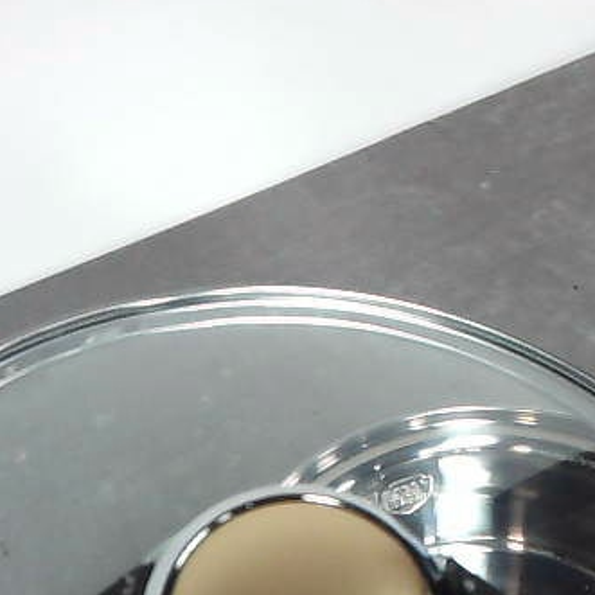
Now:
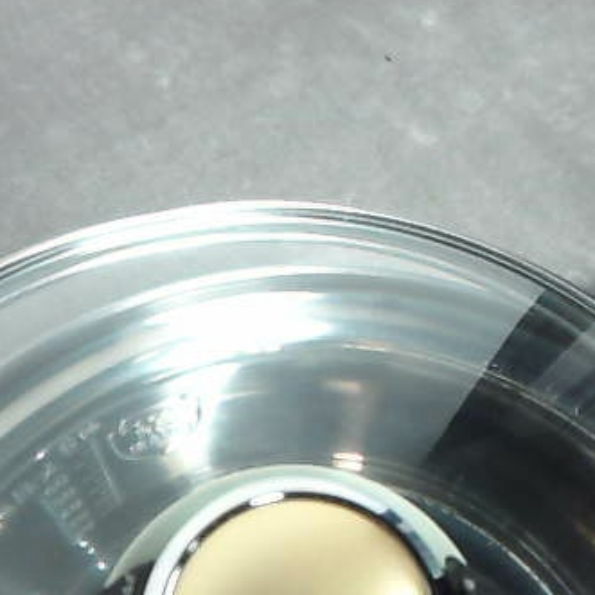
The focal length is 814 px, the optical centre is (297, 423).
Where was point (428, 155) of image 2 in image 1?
out of view
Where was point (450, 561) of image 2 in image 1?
moved
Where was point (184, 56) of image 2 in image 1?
[428, 288]
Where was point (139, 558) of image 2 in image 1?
moved
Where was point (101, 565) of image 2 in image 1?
hidden
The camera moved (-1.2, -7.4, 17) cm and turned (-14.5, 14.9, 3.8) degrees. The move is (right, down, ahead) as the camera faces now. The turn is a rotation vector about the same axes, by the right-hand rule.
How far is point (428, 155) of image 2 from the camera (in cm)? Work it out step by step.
Match in image 1: out of view, so can't triangulate
Depth by eye ≈ 43.0 cm
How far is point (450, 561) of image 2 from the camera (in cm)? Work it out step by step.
Match in image 1: it moved, so can't triangulate
Depth by eye ≈ 12.0 cm
